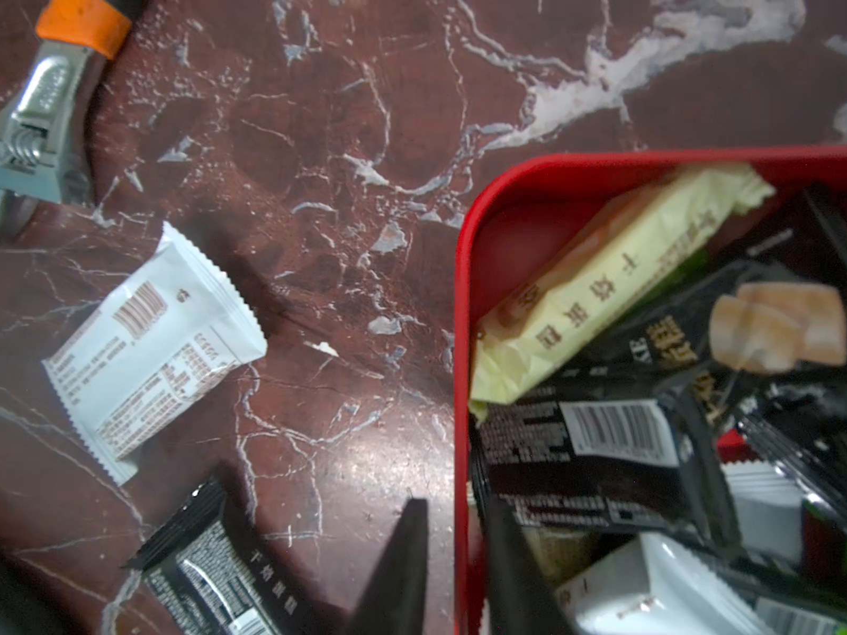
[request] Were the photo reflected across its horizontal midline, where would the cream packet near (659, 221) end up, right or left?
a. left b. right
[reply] b. right
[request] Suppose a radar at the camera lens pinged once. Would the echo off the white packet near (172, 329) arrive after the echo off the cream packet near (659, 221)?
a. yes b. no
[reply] a. yes
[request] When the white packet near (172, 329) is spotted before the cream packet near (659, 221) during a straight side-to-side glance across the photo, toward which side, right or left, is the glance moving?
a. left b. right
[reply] b. right
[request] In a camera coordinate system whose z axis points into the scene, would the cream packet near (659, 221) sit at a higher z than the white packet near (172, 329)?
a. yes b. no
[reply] b. no
